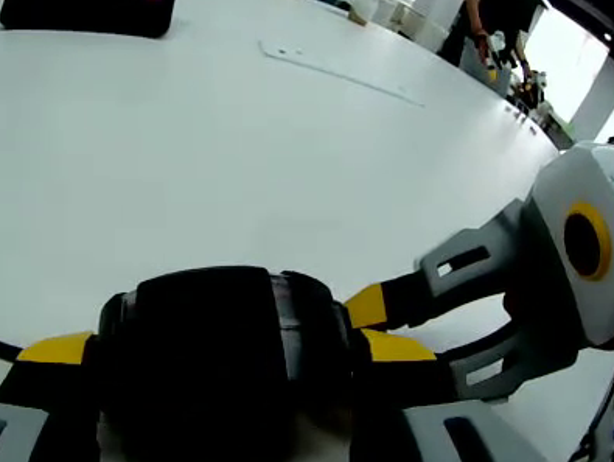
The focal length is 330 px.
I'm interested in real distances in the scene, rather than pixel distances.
**how far away is point x=386, y=47 from point x=210, y=265
Use a full sentence.**
The actual distance between point x=210, y=265 and point x=386, y=47 is close to 31.8 inches.

**how far away is point x=109, y=263 from point x=27, y=310
Use a full sentence.**
The actual distance between point x=27, y=310 and point x=109, y=263 is close to 2.1 inches.

**how far away is point x=442, y=294 from point x=415, y=231
Use a full sentence.**
The actual distance between point x=415, y=231 and point x=442, y=294 is close to 6.0 inches.

**Work out how much farther point x=190, y=97 lies from the camera than point x=109, y=263 does. Use a full sentence.**
The additional distance from the camera to point x=190, y=97, beyond point x=109, y=263, is 4.6 inches.

**Camera distance of point x=210, y=265? Use a full sentence.**
Point x=210, y=265 sits 7.2 inches from the camera.

**Please identify which of point x=415, y=231 and point x=386, y=47 is nearest the camera. Use a full sentence.**
Comparing point x=415, y=231 and point x=386, y=47, the smaller distance from the camera belongs to point x=415, y=231.

**Is point x=442, y=294 at less than 7.7 inches from the camera? Reply YES or NO.**
YES

**Tell me the distance from the viewpoint to point x=27, y=310. Use a full sentence.**
The z-distance from the camera to point x=27, y=310 is 4.5 inches.

